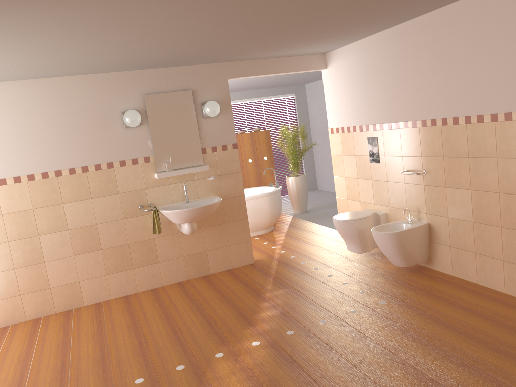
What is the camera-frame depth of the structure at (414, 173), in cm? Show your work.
Edge pixels: (400, 172), (426, 172)
Real size parallel to the image plane ~ 24.2 cm
Size in the image = 426 - 400 = 26 px
Focal length ~ 450 px
Depth = focal length * real size / size in the image = 450 * 24.2 / 26 = 418.8 cm
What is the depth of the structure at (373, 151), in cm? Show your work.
Edge pixels: (372, 137), (375, 163)
Real size parallel to the image plane ~ 27.7 cm
Size in the image = sqrt((375 - 372)**2 + (163 - 137)**2) = 26 px
Depth = focal length * real size / size in the image = 450 * 27.7 / 26 = 479.4 cm
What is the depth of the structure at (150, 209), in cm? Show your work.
Edge pixels: (139, 208), (156, 206)
Real size parallel to the image plane ~ 17.0 cm
Size in the image = sqrt((156 - 139)**2 + (208 - 206)**2) = 17 px
Depth = focal length * real size / size in the image = 450 * 17.0 / 17 = 450.0 cm
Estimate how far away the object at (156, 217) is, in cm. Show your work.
Edge pixels: (154, 205), (157, 234)
Real size parallel to the image plane ~ 29.4 cm
Size in the image = sqrt((157 - 154)**2 + (234 - 205)**2) = 29 px
Depth = focal length * real size / size in the image = 450 * 29.4 / 29 = 456.2 cm
